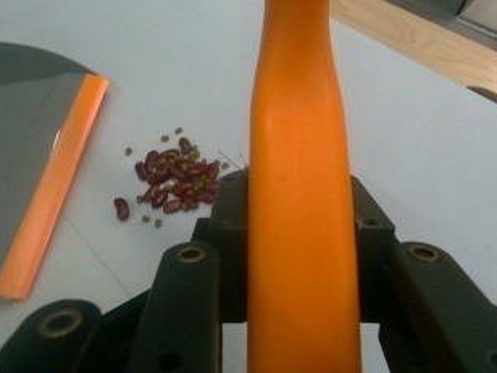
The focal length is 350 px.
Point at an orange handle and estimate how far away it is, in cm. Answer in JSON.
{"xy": [304, 302], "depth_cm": 6.9}
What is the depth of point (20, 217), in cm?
22.7
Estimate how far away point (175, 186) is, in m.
0.237
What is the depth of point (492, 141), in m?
0.264
